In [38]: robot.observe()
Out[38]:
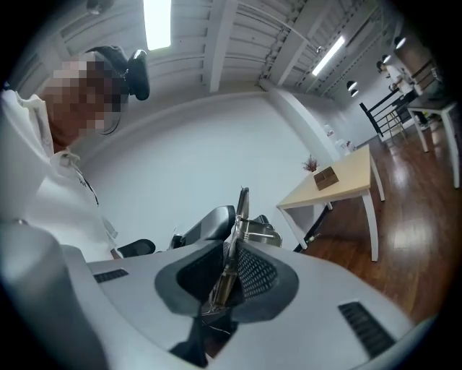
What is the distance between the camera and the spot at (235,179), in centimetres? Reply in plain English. 113.7 cm from the camera.
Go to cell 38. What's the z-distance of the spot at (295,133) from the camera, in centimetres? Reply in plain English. The camera is 167.2 cm from the spot at (295,133).
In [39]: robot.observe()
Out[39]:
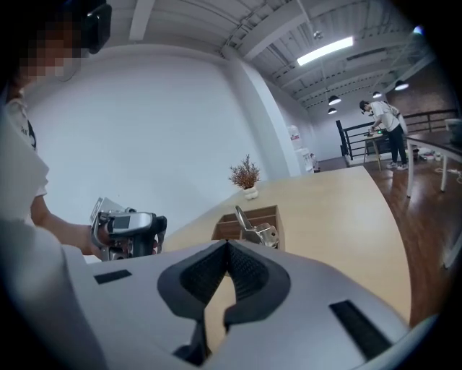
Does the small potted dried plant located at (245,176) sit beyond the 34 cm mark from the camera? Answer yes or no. Yes
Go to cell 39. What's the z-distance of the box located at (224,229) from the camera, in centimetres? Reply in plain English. That's 31.2 cm.
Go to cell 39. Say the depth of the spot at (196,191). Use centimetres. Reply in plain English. The spot at (196,191) sits about 77.8 cm away.
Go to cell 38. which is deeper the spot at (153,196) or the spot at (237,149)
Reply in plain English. I'd go with the spot at (237,149).
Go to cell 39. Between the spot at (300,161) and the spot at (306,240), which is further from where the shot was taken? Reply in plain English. The spot at (300,161), I'd say.
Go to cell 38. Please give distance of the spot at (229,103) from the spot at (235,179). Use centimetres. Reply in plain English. 123.7 cm
